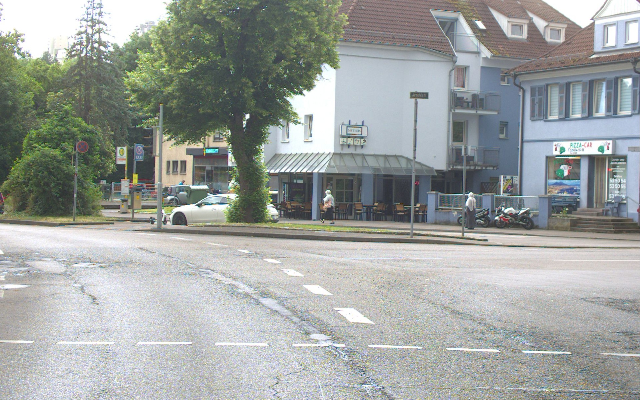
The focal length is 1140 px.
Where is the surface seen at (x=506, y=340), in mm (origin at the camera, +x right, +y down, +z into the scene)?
(1889, 1436, 11416)

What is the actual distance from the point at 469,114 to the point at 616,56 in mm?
11860

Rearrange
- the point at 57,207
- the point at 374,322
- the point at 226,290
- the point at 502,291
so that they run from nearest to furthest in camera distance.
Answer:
the point at 374,322 → the point at 226,290 → the point at 502,291 → the point at 57,207

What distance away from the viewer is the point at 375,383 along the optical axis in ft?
28.3

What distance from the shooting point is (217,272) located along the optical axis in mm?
18852

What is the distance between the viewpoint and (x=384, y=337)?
36.9 ft

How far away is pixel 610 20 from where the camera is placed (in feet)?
165

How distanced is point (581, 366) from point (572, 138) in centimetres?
4341

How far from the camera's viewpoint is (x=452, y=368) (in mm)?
9486

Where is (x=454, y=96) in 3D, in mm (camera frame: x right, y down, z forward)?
(6980, -5051, 58283)

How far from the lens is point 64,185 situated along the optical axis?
142 ft

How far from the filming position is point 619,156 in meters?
49.6

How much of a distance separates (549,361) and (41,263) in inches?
477

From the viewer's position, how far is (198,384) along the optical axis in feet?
27.9

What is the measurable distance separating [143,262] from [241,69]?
58.9ft

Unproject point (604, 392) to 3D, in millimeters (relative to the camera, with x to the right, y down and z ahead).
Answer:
(2173, 1481, 8669)

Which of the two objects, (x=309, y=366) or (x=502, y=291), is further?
(x=502, y=291)

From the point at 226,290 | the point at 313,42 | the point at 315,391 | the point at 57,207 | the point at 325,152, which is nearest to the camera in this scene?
the point at 315,391

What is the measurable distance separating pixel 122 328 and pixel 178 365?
2.37m

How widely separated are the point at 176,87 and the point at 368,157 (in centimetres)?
1999

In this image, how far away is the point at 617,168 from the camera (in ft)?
163

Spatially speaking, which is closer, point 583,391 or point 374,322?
point 583,391

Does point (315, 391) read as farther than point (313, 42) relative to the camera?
No
